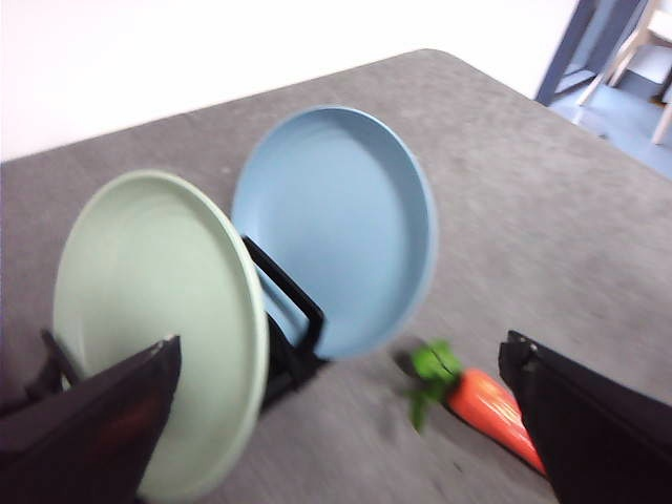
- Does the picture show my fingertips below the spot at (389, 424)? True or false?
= false
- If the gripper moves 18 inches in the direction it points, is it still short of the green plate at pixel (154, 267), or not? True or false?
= false
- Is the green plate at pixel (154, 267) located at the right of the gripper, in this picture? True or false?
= false
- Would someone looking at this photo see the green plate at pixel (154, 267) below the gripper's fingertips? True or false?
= false
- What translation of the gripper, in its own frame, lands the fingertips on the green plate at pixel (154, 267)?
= 5.2 inches left / 2.2 inches down / 7.7 inches forward
